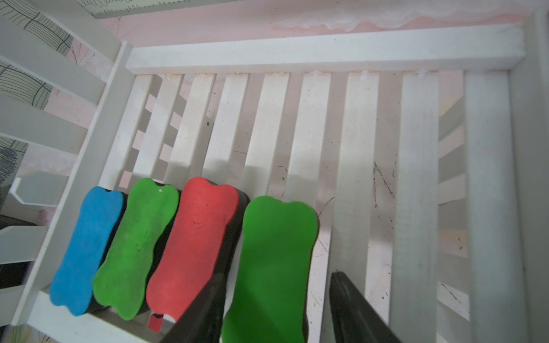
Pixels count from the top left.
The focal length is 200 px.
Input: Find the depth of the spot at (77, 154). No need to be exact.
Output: 158 millimetres.
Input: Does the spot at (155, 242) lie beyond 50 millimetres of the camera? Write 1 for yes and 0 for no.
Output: 1
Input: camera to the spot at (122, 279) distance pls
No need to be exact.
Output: 117 millimetres.
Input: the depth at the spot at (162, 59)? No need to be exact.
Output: 170 millimetres.
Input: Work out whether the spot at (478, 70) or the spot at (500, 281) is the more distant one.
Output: The spot at (478, 70).
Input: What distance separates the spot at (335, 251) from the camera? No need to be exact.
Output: 110 millimetres.
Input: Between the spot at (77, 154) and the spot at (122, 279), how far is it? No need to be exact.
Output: 105 millimetres.
